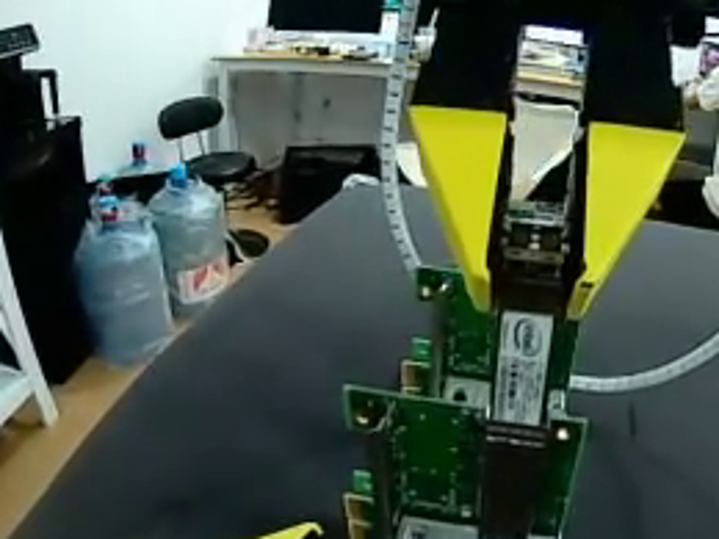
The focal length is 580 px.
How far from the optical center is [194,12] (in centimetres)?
240.7

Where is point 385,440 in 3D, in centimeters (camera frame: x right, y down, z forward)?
(0.6, 4.5, 14.9)

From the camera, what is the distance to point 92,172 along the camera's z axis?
6.747 feet

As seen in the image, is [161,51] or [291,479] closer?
[291,479]

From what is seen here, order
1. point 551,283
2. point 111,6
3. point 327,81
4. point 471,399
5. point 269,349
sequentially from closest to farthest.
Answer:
1. point 551,283
2. point 471,399
3. point 269,349
4. point 111,6
5. point 327,81

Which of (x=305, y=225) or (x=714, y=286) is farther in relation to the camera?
(x=305, y=225)

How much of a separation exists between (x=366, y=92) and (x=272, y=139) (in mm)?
573

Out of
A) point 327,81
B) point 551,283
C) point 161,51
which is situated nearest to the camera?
point 551,283

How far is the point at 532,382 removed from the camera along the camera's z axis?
0.401 ft

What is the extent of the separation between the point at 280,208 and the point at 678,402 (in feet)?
8.321

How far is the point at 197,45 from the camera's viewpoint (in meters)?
2.493

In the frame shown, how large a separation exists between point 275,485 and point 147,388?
0.452ft

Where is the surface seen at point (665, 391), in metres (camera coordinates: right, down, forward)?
(0.215, 0.087, 0.366)

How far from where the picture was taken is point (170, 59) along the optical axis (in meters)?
2.348

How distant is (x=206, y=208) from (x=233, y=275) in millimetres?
445

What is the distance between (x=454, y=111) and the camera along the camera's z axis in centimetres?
11.9

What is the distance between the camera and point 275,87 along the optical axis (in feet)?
9.826

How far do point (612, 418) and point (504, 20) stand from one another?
11.68 inches

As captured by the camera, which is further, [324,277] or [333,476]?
[324,277]

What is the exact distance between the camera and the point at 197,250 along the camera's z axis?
1816 mm

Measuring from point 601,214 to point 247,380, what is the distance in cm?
33.5

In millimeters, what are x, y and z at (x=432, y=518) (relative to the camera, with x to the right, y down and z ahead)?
(19, 74, 162)

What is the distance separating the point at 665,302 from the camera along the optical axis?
484 mm
